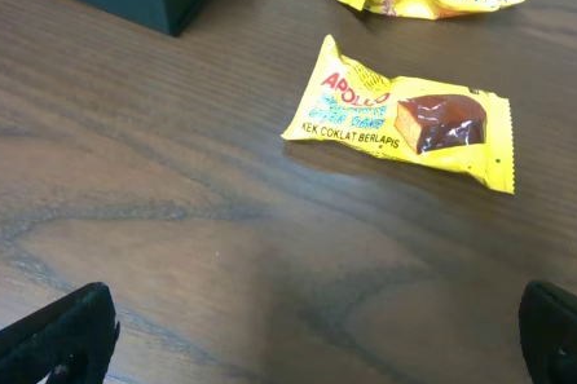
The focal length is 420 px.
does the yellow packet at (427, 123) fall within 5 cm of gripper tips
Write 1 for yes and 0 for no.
0
